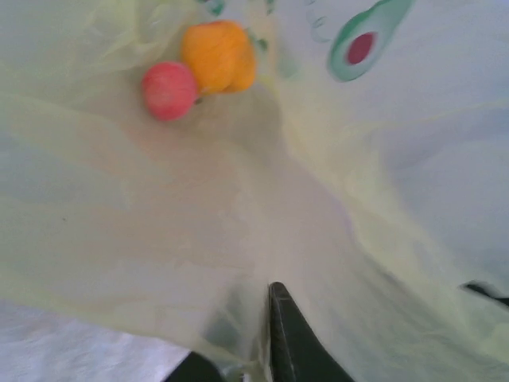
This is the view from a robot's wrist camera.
(1) What is the round orange fruit at (219, 56)'s position relative to the fingertips, in the tool frame (inches)? Use signs: + is right and down and forward.
Solution: (-1.2, -2.2, 8.0)
(2) Is the small red fruit at (169, 89) beyond where the jaws end up after a 10 in advance along their pointing direction? True or false?
Solution: False
(3) The small red fruit at (169, 89): left or right of the hand?
Solution: left
